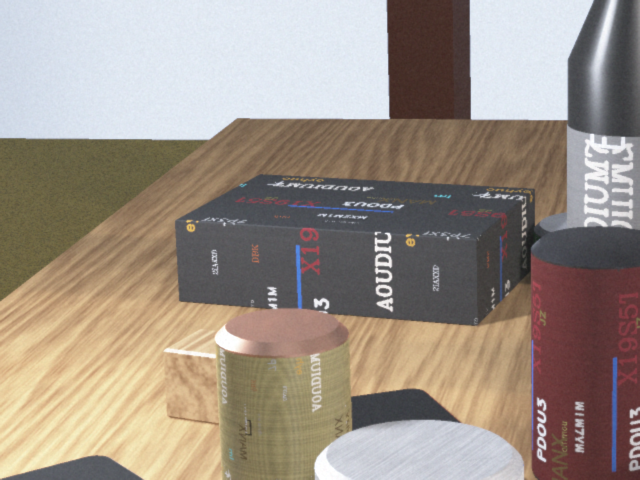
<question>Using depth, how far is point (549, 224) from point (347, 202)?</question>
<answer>Roughly 14.3 cm</answer>
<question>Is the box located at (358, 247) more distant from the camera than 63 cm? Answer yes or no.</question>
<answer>Yes</answer>
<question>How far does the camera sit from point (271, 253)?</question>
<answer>Roughly 117.4 cm</answer>
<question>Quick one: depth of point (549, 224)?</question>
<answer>Roughly 123.9 cm</answer>
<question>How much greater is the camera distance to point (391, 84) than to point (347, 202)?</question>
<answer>Roughly 230.6 cm</answer>
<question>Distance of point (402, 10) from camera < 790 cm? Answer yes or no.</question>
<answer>Yes</answer>
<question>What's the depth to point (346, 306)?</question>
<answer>Roughly 116.3 cm</answer>
